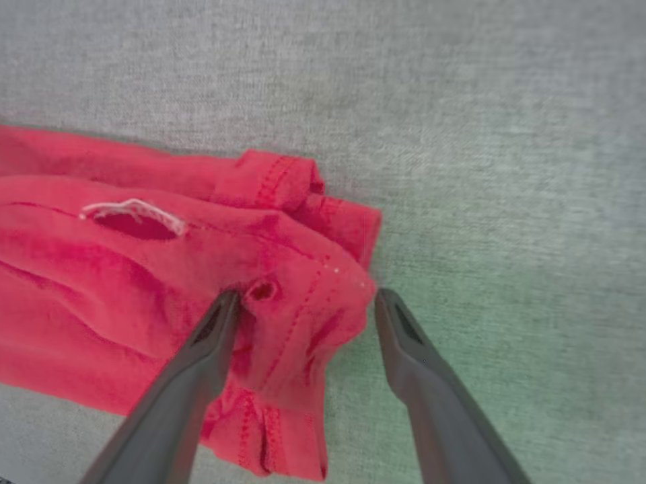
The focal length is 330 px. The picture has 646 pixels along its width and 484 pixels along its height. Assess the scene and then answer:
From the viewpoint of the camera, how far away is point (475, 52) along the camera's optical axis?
0.10 metres

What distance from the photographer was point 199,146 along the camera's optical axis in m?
0.12

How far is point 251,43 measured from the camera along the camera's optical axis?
0.11m

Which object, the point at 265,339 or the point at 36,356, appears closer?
the point at 265,339

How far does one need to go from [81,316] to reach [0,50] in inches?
4.75

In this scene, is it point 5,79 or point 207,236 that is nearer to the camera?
point 207,236

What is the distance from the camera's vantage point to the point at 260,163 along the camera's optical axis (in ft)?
0.32

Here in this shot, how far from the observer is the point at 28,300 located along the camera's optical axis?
0.402 feet

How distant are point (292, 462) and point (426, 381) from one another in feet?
0.19

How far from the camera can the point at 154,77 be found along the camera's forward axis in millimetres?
116

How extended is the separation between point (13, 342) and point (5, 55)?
0.12 metres

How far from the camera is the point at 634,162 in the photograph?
0.317 feet

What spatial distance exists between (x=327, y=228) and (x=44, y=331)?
0.12m

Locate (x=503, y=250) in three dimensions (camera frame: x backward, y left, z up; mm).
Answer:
(-103, -54, -3)

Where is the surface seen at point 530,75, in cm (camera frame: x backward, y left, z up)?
(-9.9, -6.0, 4.8)

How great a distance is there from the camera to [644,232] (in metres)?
0.10

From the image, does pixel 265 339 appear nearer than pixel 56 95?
Yes
